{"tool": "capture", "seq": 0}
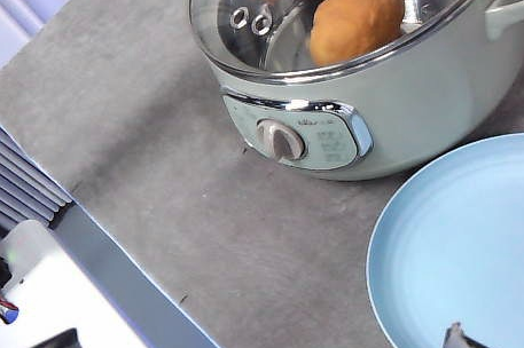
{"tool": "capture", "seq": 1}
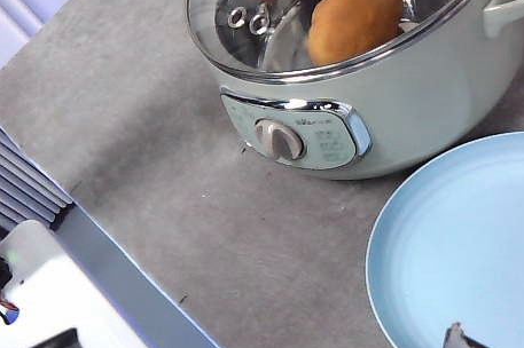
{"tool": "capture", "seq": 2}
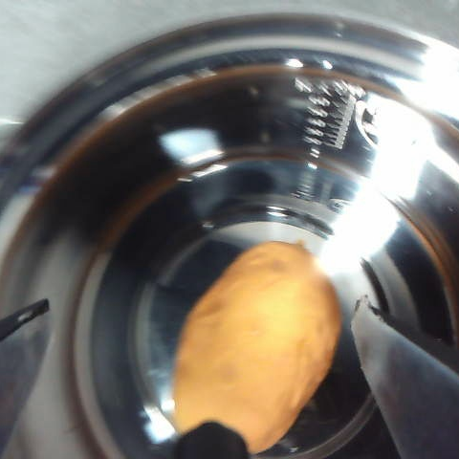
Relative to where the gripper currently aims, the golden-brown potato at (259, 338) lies 21 mm right and 25 mm down.
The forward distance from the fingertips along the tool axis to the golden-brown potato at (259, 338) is 20 mm.
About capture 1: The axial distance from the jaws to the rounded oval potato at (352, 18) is 300 mm.
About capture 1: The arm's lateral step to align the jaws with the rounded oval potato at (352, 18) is 65 mm right.
